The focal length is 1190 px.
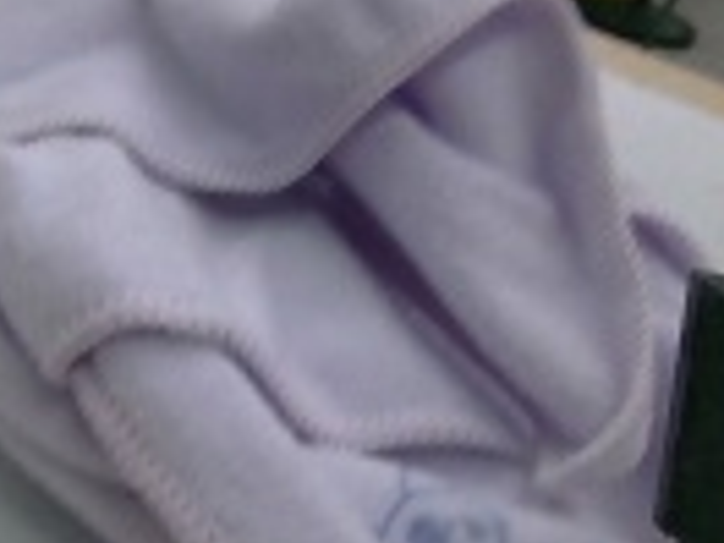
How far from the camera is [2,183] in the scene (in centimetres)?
19.2

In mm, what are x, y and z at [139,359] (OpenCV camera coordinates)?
(-34, 13, 176)

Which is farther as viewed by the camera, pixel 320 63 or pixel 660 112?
pixel 660 112

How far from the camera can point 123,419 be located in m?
0.174

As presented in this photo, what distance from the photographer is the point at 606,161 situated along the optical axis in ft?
0.727

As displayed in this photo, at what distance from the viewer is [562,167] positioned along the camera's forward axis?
0.223m

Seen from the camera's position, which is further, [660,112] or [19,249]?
[660,112]

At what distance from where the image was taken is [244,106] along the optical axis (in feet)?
0.759

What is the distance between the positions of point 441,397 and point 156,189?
0.062 meters

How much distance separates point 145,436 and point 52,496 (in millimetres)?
54

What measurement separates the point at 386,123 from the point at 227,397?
2.85 inches

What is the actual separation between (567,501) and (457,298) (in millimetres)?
39

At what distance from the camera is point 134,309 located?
17.6 cm

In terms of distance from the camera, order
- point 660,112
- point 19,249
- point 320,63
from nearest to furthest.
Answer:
point 19,249 < point 320,63 < point 660,112

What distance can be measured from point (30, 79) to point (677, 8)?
2881mm

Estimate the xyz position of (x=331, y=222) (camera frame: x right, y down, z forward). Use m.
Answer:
(-0.007, -0.009, 0.231)

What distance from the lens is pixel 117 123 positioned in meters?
0.222

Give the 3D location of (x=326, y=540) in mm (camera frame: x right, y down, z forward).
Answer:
(-6, 38, 168)

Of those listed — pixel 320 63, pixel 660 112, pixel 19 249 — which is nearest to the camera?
pixel 19 249

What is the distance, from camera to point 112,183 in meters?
0.202

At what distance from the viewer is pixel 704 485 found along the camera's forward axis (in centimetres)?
10.1
